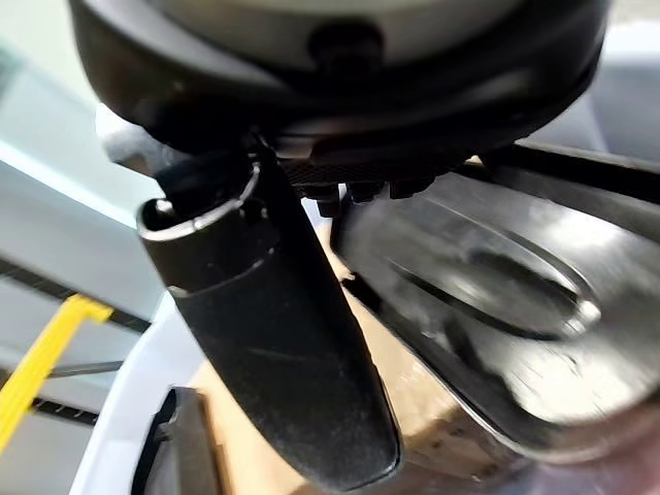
camera distance: point (x=210, y=392) less than point (x=349, y=170)?
a: Yes
b: No
Answer: b
Checking: how far is point (x=354, y=438) from my camera right now?
a: 6.7 centimeters
b: 21.8 centimeters
c: 12.1 centimeters
d: 3.7 centimeters
Answer: a
How do point (x=279, y=355) and point (x=212, y=468) compare, which is closer to the camera?
a: point (x=212, y=468)
b: point (x=279, y=355)
Answer: b
Is point (x=304, y=127) nearer than 3 centimeters to the camera or not?
a: No
b: Yes
Answer: a
I'd like the distance from the camera to point (x=574, y=91).
a: 5.2 centimeters
b: 3.7 centimeters
Answer: a
